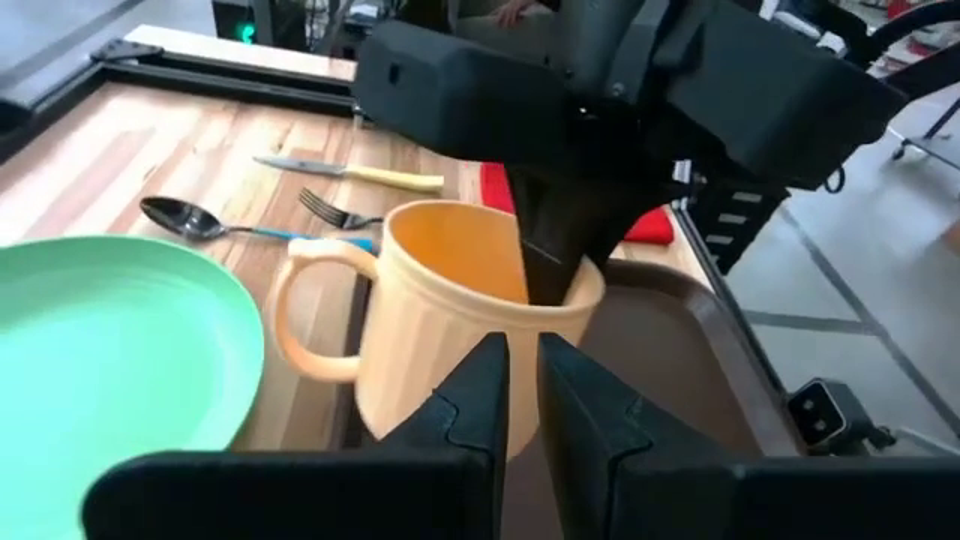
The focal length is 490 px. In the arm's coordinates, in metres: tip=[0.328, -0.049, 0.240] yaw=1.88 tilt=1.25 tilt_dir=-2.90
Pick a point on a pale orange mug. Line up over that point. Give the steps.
Pale orange mug: at (449, 324)
Spot straight below the gripper: below the image
Error right in the image ≈ -0.015 m
Error up in the image ≈ 0.041 m
Image right, in the arm's axes = (cos(yaw), sin(yaw)) = (cos(1.88), sin(1.88)) = (-0.304, 0.953)
Image up, in the arm's axes = (-sin(yaw), cos(yaw)) = (-0.953, -0.304)
Move = error right × image right + error up × image up = -0.015 × (-0.304, 0.953) + 0.041 × (-0.953, -0.304) = (-0.035, -0.027) m
Target = tip + move = (0.328, -0.049) + (-0.035, -0.027) = (0.293, -0.076) m
Distance to move = √((-0.035)² + (-0.027)²) = 0.044 m
Lined up before the move (within 0.02 m)? 0.044 ≥ 0.02, so no
